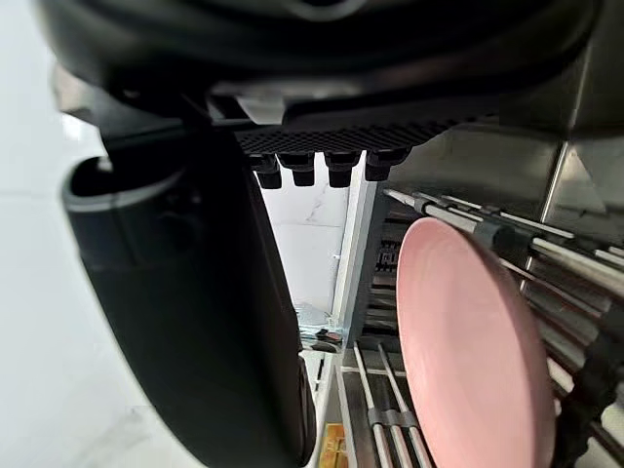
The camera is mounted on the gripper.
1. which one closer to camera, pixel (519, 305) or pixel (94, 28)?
Pixel (94, 28)
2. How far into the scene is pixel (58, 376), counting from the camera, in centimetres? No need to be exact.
59 centimetres
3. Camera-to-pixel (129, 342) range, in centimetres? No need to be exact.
5 centimetres
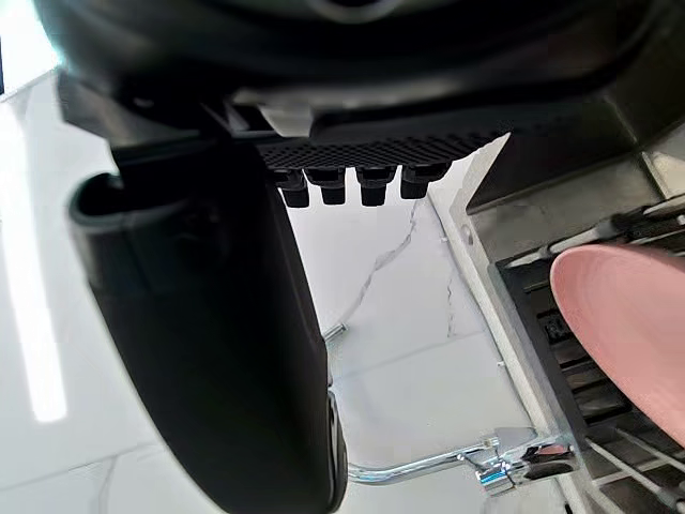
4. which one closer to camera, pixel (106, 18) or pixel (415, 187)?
Pixel (106, 18)
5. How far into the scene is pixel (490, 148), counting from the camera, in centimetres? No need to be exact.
30 centimetres
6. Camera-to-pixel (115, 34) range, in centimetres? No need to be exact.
4 centimetres
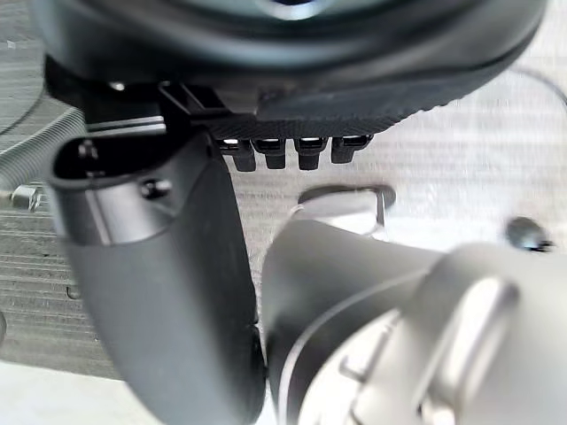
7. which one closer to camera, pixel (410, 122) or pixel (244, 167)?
Pixel (244, 167)
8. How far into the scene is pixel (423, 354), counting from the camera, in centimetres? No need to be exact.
7 centimetres
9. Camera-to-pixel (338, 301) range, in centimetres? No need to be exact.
8 centimetres
